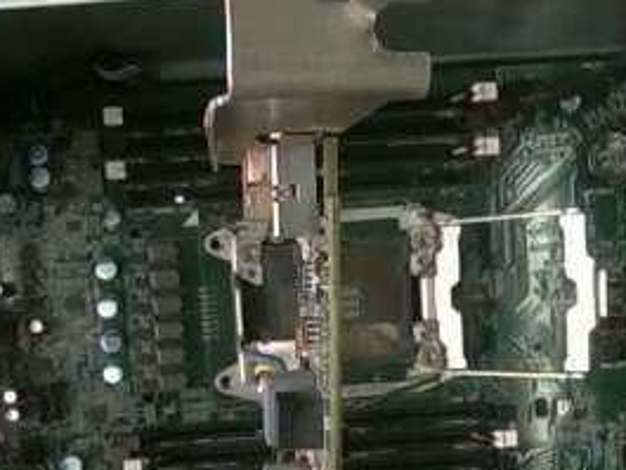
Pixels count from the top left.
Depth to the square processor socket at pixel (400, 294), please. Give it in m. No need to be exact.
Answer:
~0.38m
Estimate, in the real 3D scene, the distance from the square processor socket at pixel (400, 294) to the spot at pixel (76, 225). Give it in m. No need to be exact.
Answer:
~0.13m
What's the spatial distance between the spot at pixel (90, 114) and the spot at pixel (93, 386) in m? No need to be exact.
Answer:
~0.11m
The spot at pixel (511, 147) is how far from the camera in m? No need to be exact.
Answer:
~0.39m
